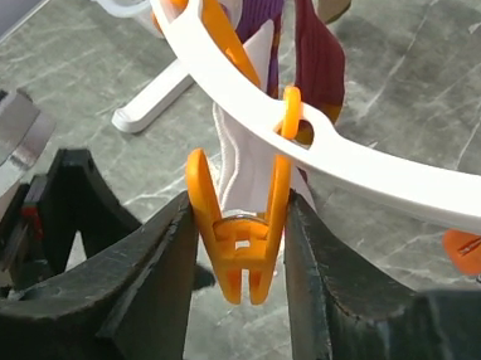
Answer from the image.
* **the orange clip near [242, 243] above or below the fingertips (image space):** below
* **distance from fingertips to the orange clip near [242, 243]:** 1.3 centimeters
